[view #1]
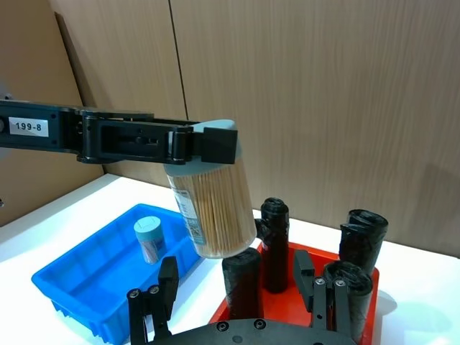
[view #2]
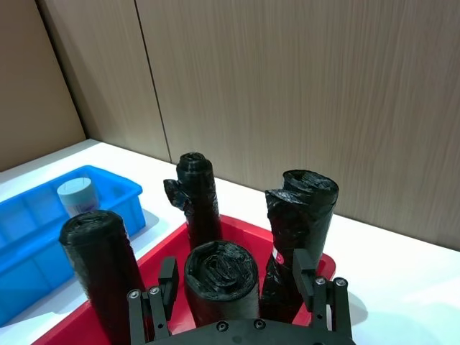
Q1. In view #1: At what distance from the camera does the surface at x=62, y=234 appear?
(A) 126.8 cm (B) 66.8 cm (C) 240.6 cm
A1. B

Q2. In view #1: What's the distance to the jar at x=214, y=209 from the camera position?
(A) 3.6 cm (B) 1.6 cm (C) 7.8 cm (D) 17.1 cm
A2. D

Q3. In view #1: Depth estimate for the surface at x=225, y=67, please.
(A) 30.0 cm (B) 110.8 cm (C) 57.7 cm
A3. C

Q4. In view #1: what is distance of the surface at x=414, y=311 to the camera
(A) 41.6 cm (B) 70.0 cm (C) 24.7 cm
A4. A

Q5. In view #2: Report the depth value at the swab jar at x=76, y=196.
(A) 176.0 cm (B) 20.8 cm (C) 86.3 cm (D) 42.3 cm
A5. D

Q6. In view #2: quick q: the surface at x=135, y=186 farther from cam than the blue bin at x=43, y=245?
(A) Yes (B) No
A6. A

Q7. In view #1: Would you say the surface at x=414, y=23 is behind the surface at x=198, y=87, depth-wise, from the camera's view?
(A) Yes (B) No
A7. B

